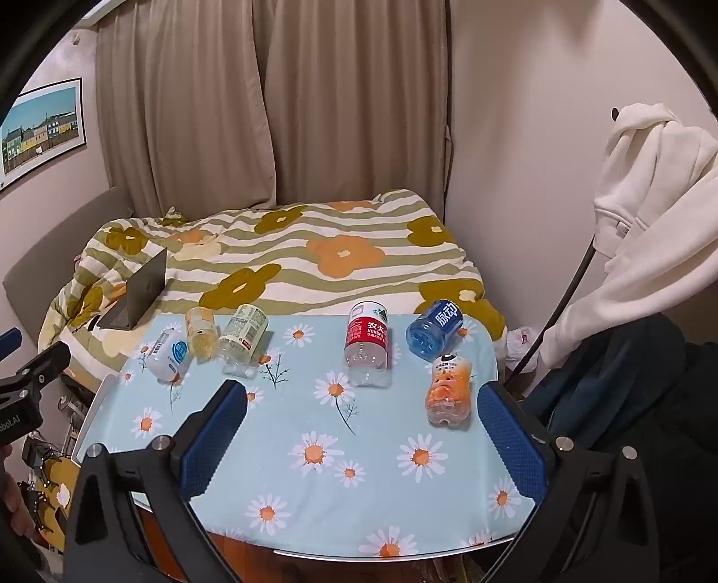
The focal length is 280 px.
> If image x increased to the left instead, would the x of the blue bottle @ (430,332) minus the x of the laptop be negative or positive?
negative
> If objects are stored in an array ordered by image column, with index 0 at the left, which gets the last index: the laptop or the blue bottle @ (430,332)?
the blue bottle
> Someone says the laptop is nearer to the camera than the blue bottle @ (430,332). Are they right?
no
